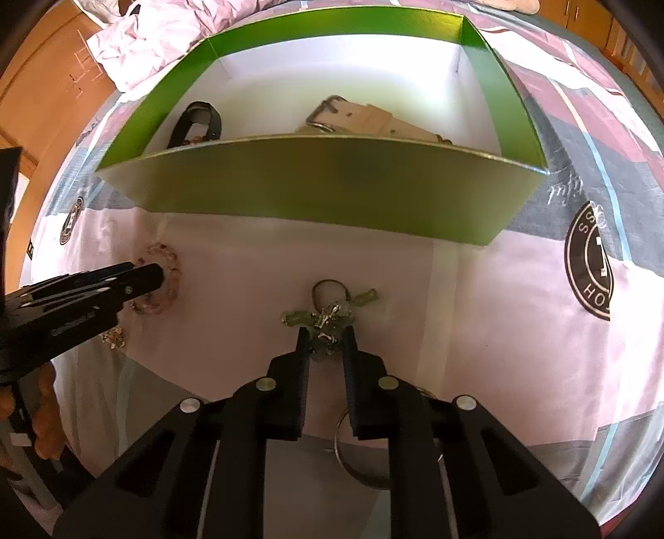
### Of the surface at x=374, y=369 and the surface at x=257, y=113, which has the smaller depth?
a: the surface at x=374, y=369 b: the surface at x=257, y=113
a

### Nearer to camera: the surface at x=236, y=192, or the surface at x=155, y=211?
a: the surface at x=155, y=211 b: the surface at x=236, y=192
b

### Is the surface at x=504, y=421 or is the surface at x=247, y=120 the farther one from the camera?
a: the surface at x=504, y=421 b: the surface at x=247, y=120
b

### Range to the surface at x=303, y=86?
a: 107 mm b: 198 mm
b

